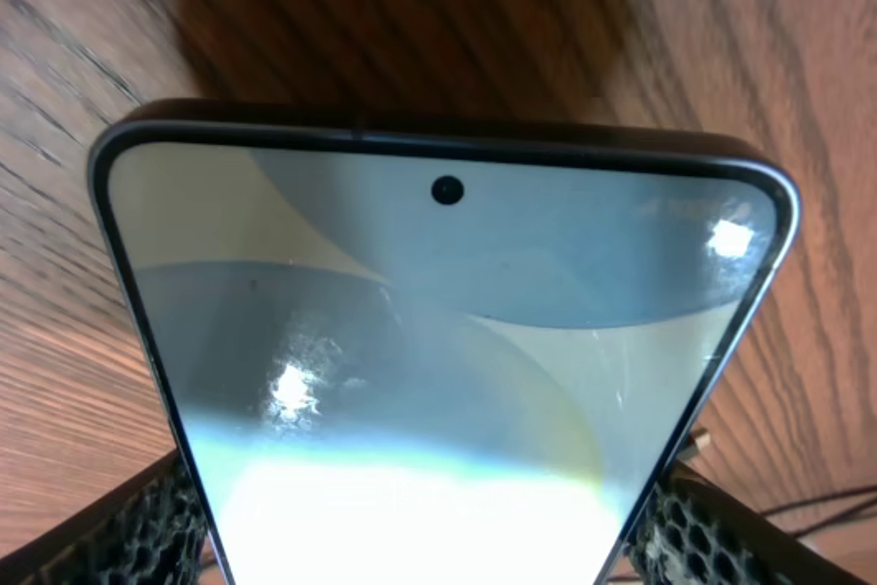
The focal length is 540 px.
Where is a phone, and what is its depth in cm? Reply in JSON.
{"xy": [442, 297], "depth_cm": 6.4}
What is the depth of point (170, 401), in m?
0.075
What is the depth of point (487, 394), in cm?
7.3
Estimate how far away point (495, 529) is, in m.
0.091
